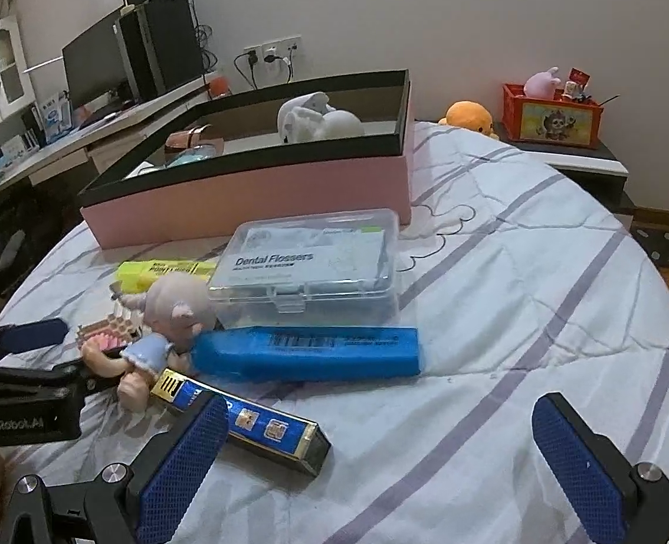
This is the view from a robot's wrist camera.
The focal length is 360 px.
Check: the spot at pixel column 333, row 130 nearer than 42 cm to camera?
yes

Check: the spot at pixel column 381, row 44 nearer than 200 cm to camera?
yes

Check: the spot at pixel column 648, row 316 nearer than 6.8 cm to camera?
no

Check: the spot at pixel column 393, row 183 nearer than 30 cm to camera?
yes

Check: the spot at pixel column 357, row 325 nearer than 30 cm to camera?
yes

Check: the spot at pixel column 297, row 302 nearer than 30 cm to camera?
yes

